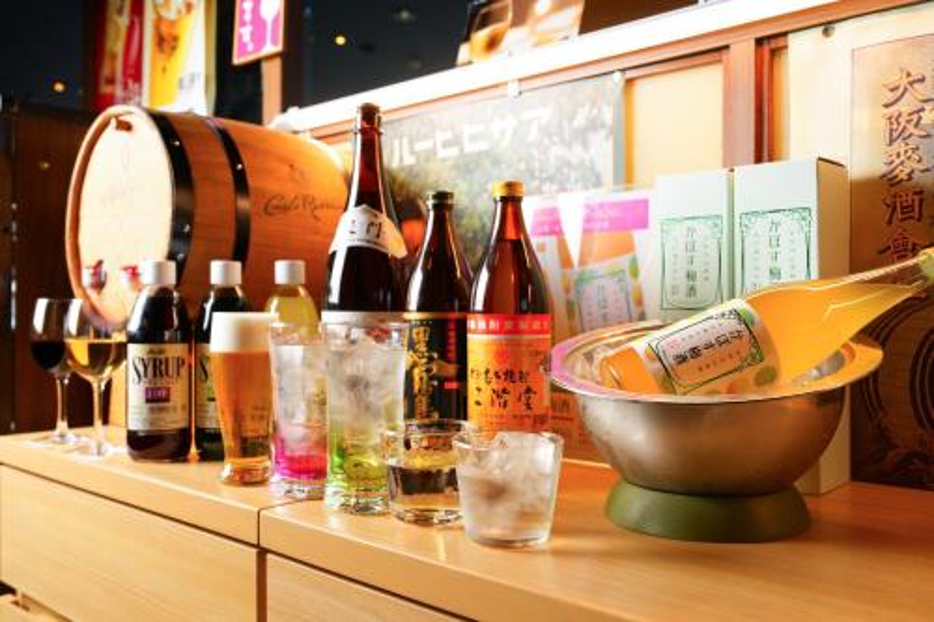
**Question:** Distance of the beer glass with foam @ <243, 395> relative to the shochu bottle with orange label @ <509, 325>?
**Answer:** Approximately 28 cm

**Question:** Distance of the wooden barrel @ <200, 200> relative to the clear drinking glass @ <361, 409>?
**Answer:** Approximately 41 cm

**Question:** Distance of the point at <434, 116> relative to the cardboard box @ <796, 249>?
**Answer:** Approximately 60 cm

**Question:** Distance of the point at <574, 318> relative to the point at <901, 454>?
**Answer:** Approximately 37 cm

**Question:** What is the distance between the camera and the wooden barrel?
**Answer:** Approximately 139 cm

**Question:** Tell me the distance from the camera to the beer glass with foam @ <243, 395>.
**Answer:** Approximately 121 cm

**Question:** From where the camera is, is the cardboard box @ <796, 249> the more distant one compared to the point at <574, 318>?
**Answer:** No

